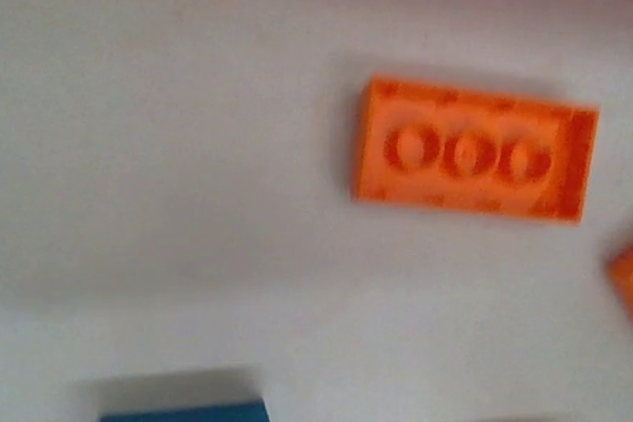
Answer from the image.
Q: Centring the flat orange brick at 475,149 horizontally in the frame: does it need to travel right or left?
A: Left
Q: From what you can see, is the flat orange brick at 475,149 too wide to fit between fingers opened to 6 centimetres? Answer yes or no.
A: No
